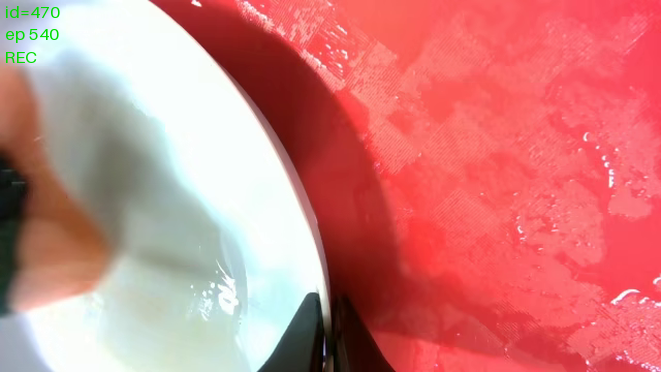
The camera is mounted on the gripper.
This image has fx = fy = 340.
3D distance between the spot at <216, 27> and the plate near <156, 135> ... 40 mm
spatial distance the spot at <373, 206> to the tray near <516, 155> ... 36 mm
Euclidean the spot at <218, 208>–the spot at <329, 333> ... 52 mm
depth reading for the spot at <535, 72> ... 70 mm
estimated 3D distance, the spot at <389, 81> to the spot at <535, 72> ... 31 mm
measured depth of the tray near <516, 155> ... 75 mm
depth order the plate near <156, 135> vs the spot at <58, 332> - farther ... the spot at <58, 332>
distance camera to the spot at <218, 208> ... 106 mm
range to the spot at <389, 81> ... 81 mm
